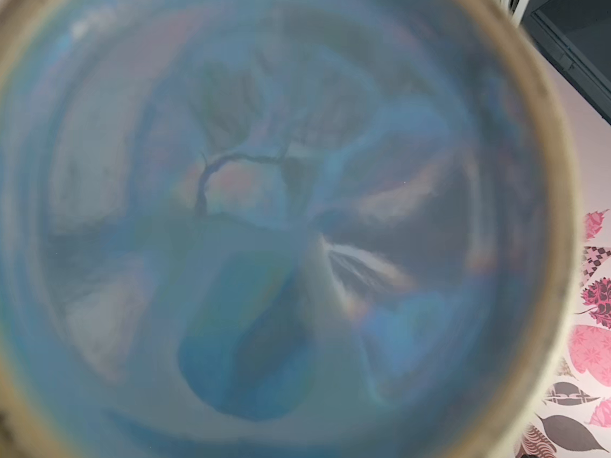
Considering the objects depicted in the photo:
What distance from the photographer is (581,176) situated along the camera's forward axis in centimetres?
75.0

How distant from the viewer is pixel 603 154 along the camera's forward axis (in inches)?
29.56

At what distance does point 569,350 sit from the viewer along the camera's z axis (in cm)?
68.3

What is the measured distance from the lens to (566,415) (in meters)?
0.66

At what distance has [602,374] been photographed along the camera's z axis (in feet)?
2.18

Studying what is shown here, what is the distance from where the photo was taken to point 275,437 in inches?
2.26

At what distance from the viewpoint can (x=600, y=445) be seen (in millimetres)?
639

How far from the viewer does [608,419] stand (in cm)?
64.5

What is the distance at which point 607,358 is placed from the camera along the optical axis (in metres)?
0.67
